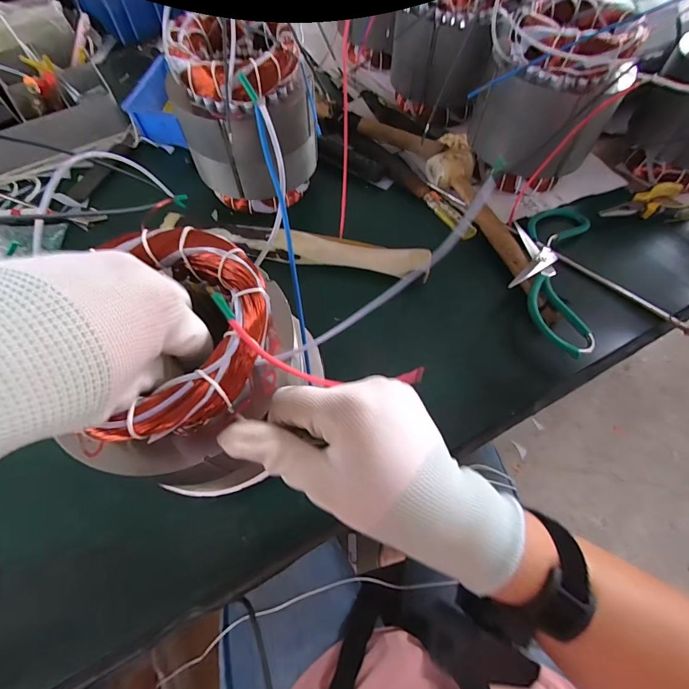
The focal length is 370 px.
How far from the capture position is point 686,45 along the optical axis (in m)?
0.479

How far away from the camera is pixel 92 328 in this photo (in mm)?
141

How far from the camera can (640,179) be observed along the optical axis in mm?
545

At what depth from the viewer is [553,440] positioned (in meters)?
1.161

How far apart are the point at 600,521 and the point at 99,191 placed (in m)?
1.450

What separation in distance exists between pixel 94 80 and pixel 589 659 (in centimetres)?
78.8

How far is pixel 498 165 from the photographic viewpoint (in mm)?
491

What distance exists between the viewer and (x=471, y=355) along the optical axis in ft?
1.321

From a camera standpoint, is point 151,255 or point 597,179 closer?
point 151,255

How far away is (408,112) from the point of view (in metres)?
0.598

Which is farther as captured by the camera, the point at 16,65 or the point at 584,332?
the point at 16,65

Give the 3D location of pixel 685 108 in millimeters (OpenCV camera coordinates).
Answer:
(421, -293, 455)

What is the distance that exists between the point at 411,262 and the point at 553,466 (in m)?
1.003

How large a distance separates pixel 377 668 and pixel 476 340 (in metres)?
0.340

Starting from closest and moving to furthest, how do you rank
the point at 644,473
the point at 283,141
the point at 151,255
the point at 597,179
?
the point at 151,255, the point at 283,141, the point at 597,179, the point at 644,473

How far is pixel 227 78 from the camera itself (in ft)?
1.129

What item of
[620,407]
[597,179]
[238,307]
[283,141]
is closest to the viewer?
[238,307]

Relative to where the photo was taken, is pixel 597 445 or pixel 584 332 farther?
pixel 597 445

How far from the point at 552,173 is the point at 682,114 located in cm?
17.0

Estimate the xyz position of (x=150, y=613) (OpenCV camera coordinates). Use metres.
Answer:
(-0.157, 0.217, 0.309)

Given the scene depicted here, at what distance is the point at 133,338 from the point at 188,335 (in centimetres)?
3.3

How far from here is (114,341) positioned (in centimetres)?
14.8

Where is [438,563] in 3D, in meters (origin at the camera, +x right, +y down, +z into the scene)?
(0.051, 0.118, 0.206)
